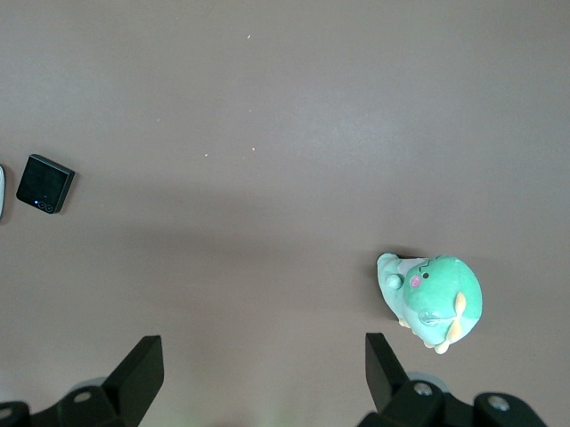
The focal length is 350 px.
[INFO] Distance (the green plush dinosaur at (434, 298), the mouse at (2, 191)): 28.2 inches
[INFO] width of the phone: 3.0 inches
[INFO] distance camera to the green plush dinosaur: 17.9 inches
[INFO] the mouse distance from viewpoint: 23.3 inches
